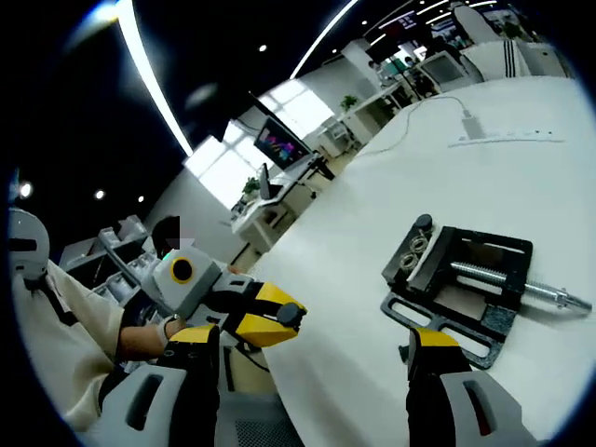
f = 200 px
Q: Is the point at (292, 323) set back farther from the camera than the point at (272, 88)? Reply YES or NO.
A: NO
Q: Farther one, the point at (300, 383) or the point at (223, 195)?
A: The point at (223, 195)
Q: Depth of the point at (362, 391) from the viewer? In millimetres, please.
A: 153 mm
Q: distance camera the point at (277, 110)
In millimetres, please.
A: 3777 mm
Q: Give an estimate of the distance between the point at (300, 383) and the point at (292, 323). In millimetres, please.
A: 157 mm
